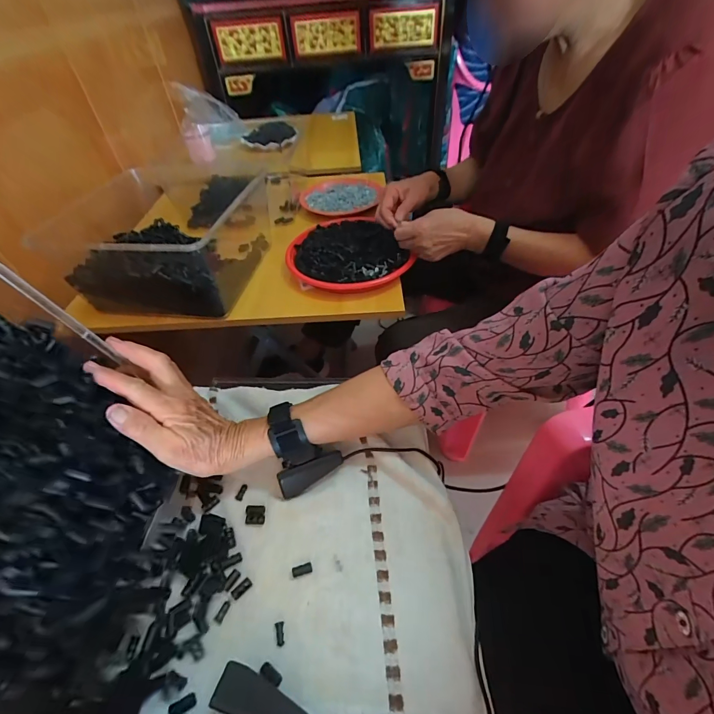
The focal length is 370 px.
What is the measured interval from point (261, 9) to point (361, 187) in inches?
34.92

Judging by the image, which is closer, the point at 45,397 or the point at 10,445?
the point at 10,445

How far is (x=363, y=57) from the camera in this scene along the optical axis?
1.33 m

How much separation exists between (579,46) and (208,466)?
72.7cm

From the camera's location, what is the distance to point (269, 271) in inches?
27.37

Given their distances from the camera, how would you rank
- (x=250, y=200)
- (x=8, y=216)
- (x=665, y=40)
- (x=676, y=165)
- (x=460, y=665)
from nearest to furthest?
(x=460, y=665) < (x=665, y=40) < (x=676, y=165) < (x=8, y=216) < (x=250, y=200)

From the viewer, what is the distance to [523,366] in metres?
0.30

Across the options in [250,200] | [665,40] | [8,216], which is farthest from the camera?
[250,200]

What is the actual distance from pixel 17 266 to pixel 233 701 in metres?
0.69

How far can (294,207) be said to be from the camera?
33.77 inches

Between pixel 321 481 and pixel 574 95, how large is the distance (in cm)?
63.4

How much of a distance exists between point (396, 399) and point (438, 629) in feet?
0.65

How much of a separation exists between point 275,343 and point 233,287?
0.30m

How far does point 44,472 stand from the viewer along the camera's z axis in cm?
28.5

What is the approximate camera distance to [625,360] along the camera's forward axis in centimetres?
22.7

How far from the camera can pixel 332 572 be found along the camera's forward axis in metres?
0.34

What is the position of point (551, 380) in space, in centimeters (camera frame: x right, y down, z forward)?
(15.8, 1.9, 30.2)

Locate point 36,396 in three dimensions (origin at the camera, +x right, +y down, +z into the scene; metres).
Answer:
(-0.259, 0.032, 0.300)

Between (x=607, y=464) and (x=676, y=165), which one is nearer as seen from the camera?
(x=607, y=464)

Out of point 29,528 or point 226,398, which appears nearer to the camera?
point 29,528

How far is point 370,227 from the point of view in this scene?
73.1 centimetres

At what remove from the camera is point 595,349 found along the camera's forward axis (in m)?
0.26

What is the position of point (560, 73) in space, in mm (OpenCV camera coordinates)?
(302, -421, 551)
